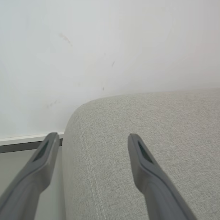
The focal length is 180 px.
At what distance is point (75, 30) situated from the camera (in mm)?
541

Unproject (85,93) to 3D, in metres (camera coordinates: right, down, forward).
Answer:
(-0.092, -0.060, 0.652)

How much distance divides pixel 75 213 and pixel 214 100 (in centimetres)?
34.8

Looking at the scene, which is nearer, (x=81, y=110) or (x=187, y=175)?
(x=187, y=175)

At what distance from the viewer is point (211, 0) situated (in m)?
0.601

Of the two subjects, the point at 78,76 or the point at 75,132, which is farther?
the point at 78,76

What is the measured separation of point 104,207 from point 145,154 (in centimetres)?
14.8

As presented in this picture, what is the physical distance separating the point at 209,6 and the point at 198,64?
0.192 meters

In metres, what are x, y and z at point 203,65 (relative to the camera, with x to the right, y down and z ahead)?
(0.362, -0.171, 0.724)

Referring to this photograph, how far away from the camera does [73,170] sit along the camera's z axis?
0.921ft

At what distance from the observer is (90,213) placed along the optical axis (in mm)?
207

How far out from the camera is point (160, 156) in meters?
0.242

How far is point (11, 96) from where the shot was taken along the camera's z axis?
0.579 m

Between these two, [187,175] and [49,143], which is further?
[187,175]

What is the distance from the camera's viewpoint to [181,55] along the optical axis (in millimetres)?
676

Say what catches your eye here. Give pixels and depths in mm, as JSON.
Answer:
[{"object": "light grey fabric seat", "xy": [207, 156], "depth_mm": 238}]

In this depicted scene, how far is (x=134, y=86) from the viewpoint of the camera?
696 mm

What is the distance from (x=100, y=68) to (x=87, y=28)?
13.1 cm
